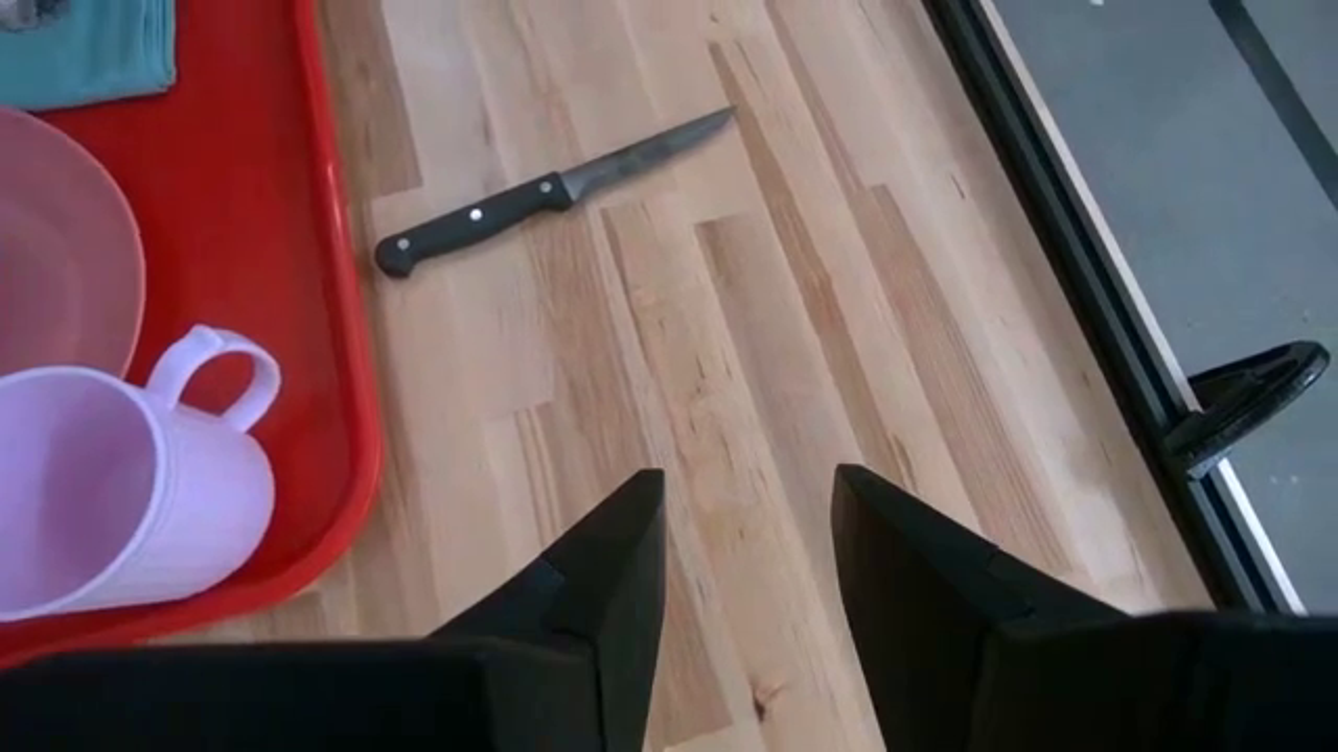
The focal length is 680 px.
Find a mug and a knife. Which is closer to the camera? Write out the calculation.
Mug: pixel (122, 487), depth: about 29.2 cm
Knife: pixel (555, 191), depth: about 36.1 cm
Compare the depths: 29.2 < 36.1
Answer: mug
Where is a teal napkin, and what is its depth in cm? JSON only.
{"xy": [95, 59], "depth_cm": 37.2}
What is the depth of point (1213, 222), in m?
1.39
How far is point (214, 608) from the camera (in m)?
0.29
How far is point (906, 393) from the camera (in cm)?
35.0
